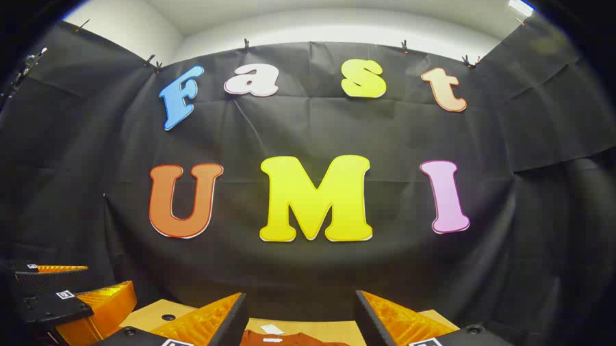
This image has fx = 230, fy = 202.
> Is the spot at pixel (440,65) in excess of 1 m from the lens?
no
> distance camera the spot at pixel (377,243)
Depth: 0.520 m.
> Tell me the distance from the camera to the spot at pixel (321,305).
Around 0.509 m.
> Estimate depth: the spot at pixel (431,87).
0.575 m from the camera.
